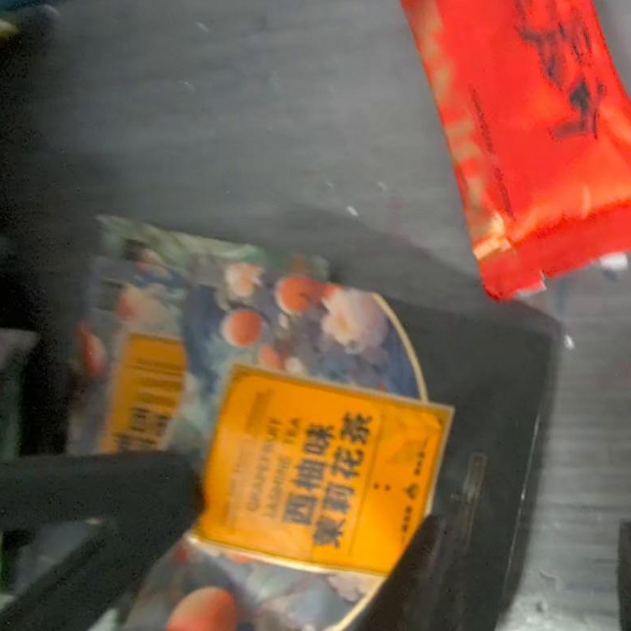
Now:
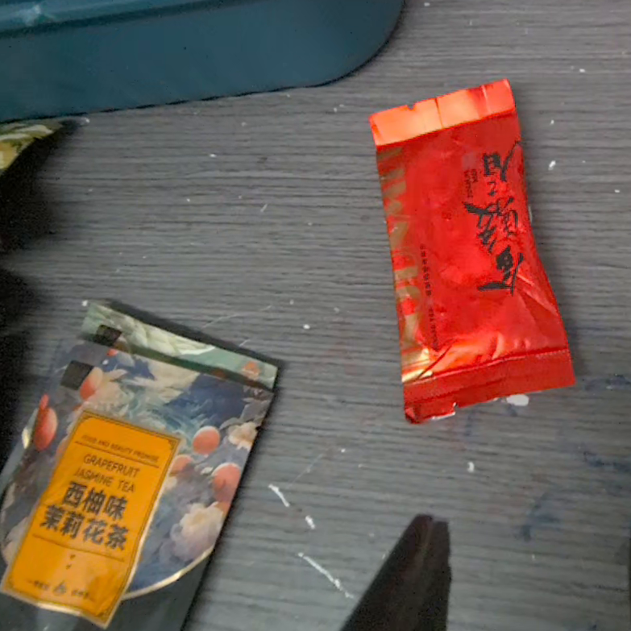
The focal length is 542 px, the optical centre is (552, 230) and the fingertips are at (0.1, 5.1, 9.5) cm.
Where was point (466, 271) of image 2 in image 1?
[533, 116]
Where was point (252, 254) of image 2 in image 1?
[274, 136]
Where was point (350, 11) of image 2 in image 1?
out of view
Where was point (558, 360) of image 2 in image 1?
out of view
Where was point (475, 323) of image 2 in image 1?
[553, 177]
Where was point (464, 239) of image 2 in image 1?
[525, 78]
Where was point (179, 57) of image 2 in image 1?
out of view
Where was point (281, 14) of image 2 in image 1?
out of view
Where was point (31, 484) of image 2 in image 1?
[92, 413]
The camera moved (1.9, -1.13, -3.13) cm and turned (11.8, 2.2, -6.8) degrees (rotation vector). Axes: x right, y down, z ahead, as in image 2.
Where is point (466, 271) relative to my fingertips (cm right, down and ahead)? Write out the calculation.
Match in image 1: (533, 116)
Lens distortion: small
Without the rotation = (533, 116) rotated by (-11.8, -2.2, 6.8) degrees = (520, 226)
Shift in x = 520 - 466 = 54 px
Pixels from centre = 520 - 552 = -32 px
Depth = (focal length * move right - pixels from centre * move ahead) / shift = (542 * 1.9 - (-32) * (-3.13)) / 54 = (1029.8 - 100.16) / 54 = 929.64 / 54 = 17.2 cm
Right of the camera = (x - centre x) * depth / focal length = (466 - 552) * 17.2 / 542 = -2.7 cm
Down from the camera = (y - centre y) * depth / focal length = (271 - 230) * 17.2 / 542 = 1.3 cm
From the fingertips = (right, down, depth) - fingertips = (-2.7, 1.3, 17.2) - (0.1, 5.1, 9.5) = (-2.8, -3.8, 7.7) cm
Between the fingers? no
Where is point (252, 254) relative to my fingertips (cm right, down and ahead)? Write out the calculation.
Match in image 1: (274, 136)
Lens distortion: small, but non-square pixels can throw off triangulation
Estimated depth ≈ 20.1 cm
Right of the camera = (x - centre x) * depth / focal length = (252 - 552) * 20.1 / 542 = -11.1 cm
Down from the camera = (y - centre y) * depth / focal length = (254 - 230) * 20.1 / 542 = 0.9 cm
From the fingertips = (right, down, depth) - fingertips = (-11.1, 0.9, 20.1) - (0.1, 5.1, 9.5) = (-11.2, -4.2, 10.6) cm
Between the fingers? no
